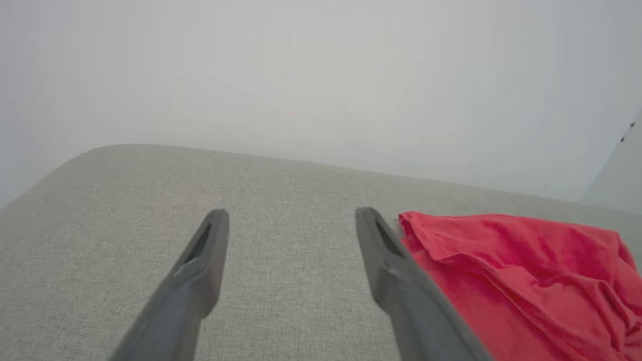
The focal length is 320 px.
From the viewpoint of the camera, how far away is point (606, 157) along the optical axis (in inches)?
29.29

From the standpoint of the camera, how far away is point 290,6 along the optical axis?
0.512 meters

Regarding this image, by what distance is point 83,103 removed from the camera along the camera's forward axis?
550mm

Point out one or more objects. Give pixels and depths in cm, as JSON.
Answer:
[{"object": "garment", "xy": [535, 290], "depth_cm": 23.0}]

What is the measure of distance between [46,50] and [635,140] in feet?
3.905

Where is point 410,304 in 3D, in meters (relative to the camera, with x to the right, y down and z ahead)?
(0.019, 0.026, 0.069)

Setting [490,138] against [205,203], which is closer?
[205,203]

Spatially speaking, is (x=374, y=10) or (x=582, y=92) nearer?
(x=374, y=10)

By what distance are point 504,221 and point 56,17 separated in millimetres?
705

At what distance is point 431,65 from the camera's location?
59.3cm

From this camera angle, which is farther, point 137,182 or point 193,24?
point 193,24

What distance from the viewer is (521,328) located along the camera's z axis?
21.4 cm

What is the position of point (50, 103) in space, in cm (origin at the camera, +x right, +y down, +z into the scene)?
(-50.9, -14.5, 54.3)

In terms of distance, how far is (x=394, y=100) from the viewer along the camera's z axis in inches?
24.29

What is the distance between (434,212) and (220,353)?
0.898 ft

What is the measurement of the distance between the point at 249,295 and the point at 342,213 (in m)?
0.143

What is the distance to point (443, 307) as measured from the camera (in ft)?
0.219

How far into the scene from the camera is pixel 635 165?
0.717m
